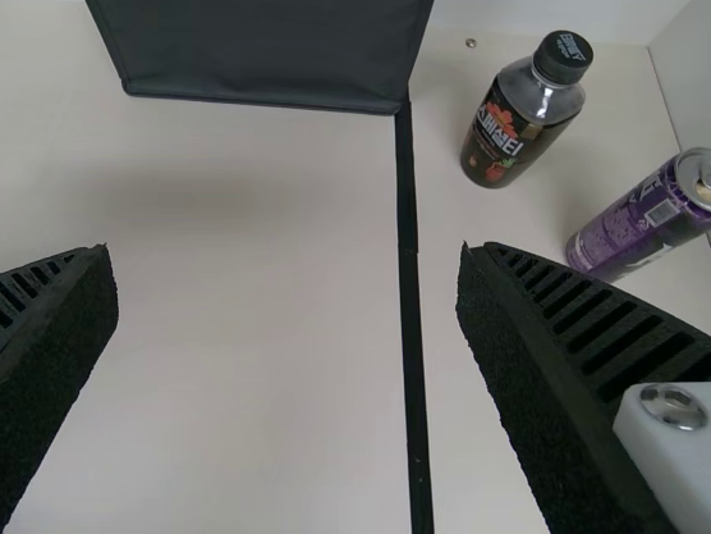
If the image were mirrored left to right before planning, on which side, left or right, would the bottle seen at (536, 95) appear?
left

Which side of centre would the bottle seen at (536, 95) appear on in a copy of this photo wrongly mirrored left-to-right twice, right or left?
right

